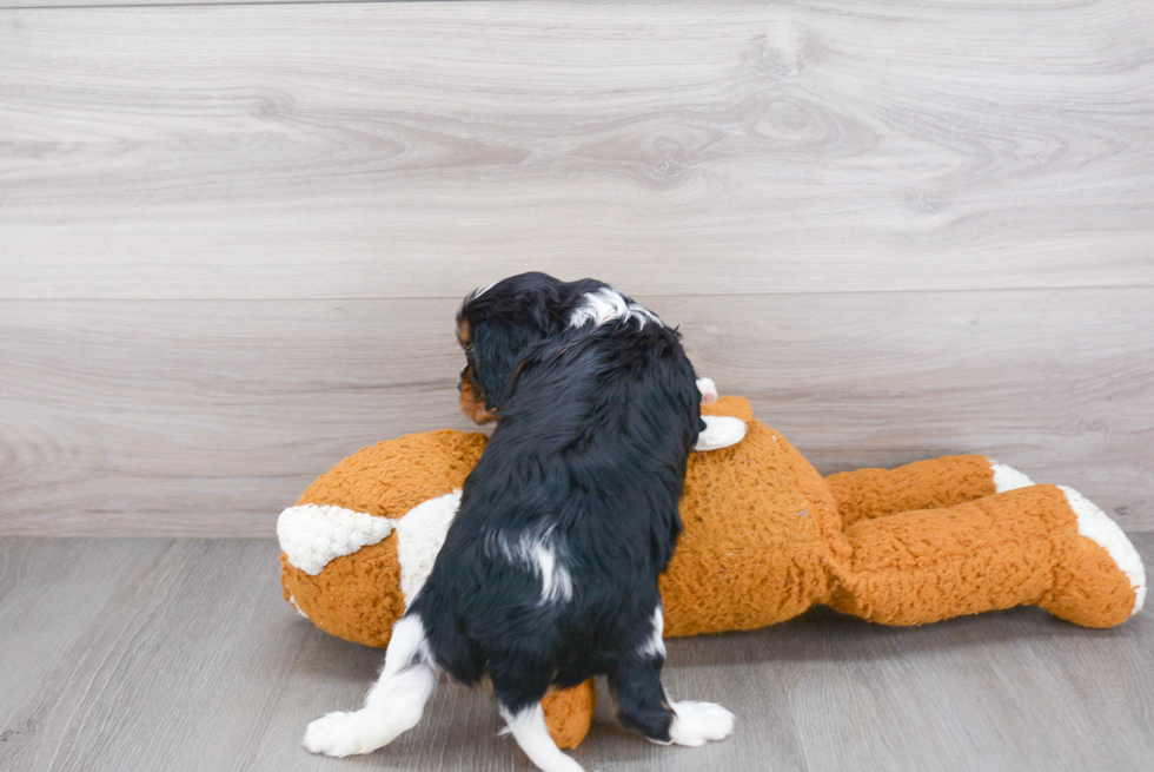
Determine whether the stuffed animal at (736, 545) or the spot at (924, 246) is closer to the camera. -> The stuffed animal at (736, 545), it seems.
Based on this photo, what's the distance between the stuffed animal at (736, 545) and the spot at (904, 64) in cm? -> Just about 37.5 centimetres.
What is the distance between the camera and the spot at (788, 283) in cm? -> I'd say 98.4 centimetres.
How long would a straight line from the spot at (429, 275) to the spot at (924, 246) be in cm? -> Roughly 37.5 centimetres.
In this photo, does the spot at (904, 64) lie less than 40 centimetres from the point the shot was taken from? -> No
What distance is the spot at (429, 275) from the camera at in cm? -> Looks like 98.4 centimetres.
